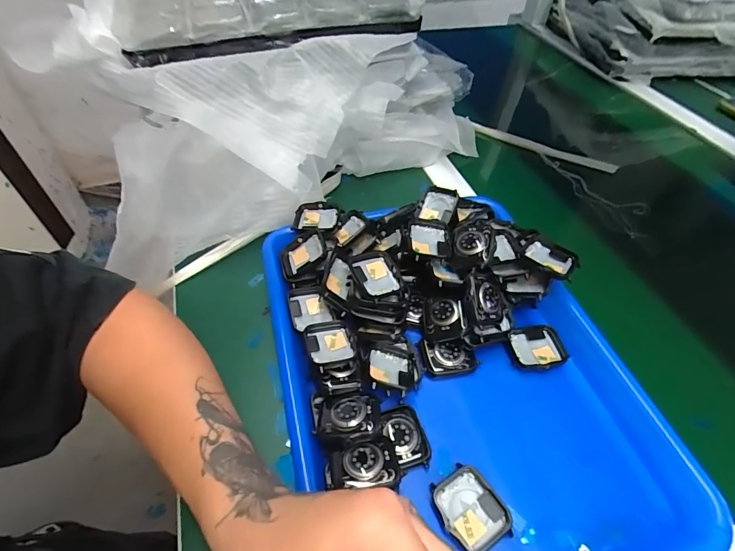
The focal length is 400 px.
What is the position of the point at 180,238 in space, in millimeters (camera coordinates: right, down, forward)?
(-198, -39, 425)

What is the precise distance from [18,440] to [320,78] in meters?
0.389

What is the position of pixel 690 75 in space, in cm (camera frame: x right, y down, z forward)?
(55.4, -34.3, 68.8)

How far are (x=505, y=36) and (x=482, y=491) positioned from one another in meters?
0.925

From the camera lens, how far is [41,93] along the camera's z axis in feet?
3.770

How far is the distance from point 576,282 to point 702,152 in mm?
463

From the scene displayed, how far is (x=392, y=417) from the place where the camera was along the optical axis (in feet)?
0.953

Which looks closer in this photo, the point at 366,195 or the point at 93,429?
the point at 366,195

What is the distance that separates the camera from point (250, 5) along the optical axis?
412mm

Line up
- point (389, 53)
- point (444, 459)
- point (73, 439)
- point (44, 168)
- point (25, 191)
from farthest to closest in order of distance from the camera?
point (44, 168), point (25, 191), point (73, 439), point (389, 53), point (444, 459)

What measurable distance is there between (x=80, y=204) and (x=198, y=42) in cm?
136.0

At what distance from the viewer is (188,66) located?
0.358m

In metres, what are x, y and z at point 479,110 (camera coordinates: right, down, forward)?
(0.282, -0.415, 1.007)

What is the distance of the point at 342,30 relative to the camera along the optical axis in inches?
14.77

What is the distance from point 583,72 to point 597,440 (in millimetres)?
754

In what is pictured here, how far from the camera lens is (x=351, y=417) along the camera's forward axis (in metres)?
0.271

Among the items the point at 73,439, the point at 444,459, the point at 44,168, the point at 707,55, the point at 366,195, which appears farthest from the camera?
the point at 44,168

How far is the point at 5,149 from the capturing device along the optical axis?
1.046 metres

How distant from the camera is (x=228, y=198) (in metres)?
0.414

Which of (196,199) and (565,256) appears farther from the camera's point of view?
(196,199)

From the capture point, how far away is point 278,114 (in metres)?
0.373

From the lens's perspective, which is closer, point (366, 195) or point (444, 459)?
point (444, 459)

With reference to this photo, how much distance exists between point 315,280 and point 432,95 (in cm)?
26.9
